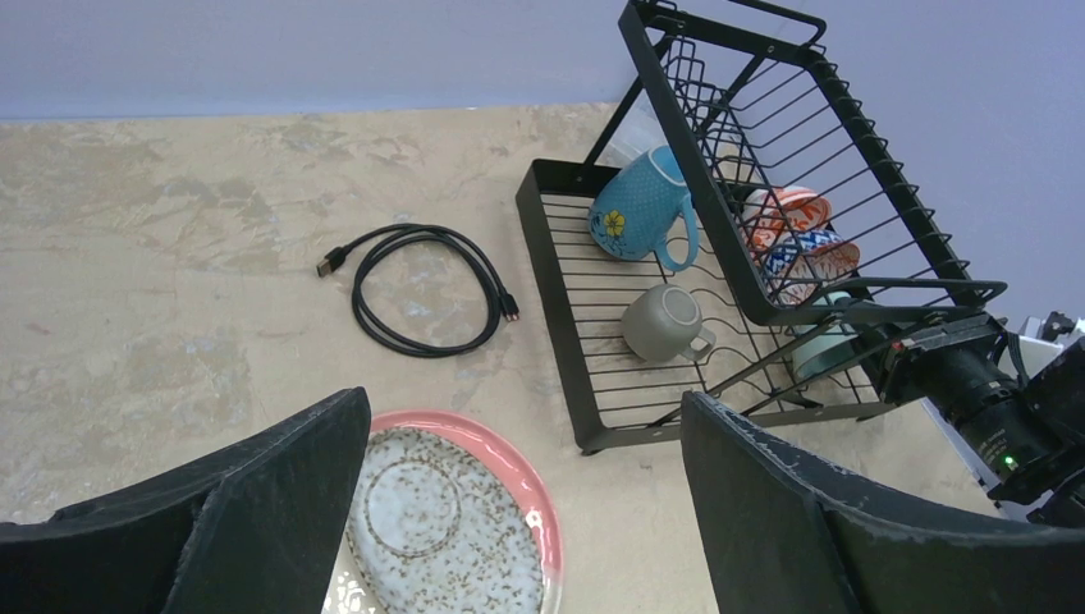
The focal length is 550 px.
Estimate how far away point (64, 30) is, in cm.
40.9
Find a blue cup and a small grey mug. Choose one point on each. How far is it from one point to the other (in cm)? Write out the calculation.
Blue cup: at (642, 201), depth ≈ 52.7 cm
Small grey mug: at (660, 319), depth ≈ 49.7 cm
Difference in the image plane ≈ 11.2 cm
Depth difference = 52.7 − 49.7 = 3.0 cm
Distance = √(difference in the image plane² + depth difference²) = √(11.2² + 3.0²) = 11.6 cm
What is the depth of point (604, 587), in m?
0.428
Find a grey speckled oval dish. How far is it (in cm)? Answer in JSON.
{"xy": [445, 550], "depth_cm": 38.4}
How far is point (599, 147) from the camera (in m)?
0.541
